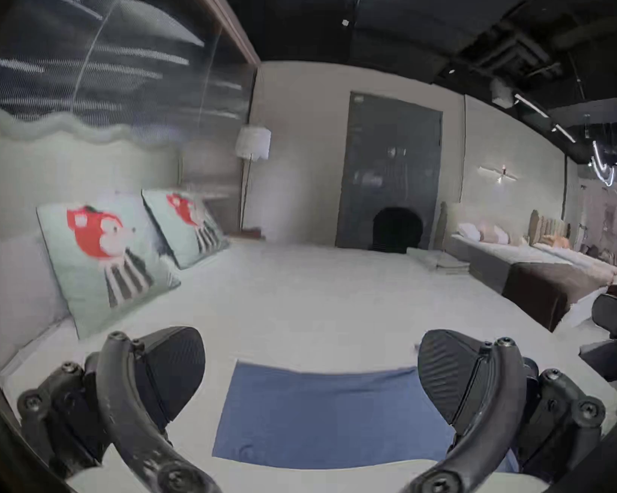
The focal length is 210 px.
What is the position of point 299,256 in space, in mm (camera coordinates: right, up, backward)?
(-49, -56, -1141)

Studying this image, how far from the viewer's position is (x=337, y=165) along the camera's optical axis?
2699 mm

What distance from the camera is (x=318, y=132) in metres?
2.594

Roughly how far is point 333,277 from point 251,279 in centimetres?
34.1

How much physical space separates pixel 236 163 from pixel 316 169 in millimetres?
1057

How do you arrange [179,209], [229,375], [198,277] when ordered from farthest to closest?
[179,209] → [198,277] → [229,375]

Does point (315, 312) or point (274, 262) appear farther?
point (274, 262)

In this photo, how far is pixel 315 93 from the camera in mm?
2444

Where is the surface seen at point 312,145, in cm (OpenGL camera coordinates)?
(4.3, 135.7, -264.5)

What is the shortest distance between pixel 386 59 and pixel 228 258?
308.1 centimetres

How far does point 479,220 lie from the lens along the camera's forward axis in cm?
252.3

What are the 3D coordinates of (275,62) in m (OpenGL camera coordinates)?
(-0.510, 2.698, -2.330)

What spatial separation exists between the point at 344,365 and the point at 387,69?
3483 millimetres

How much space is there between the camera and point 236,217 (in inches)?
105.35

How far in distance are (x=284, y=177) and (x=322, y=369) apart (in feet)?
8.751

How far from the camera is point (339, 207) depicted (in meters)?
2.856

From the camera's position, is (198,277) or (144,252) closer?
(144,252)

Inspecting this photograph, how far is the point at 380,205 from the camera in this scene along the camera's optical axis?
2.822m

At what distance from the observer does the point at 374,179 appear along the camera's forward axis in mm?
2729

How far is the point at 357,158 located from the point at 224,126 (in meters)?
1.739

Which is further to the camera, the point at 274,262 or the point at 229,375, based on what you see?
the point at 274,262

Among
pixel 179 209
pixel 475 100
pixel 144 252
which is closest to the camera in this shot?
pixel 144 252

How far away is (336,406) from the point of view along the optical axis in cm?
32.0
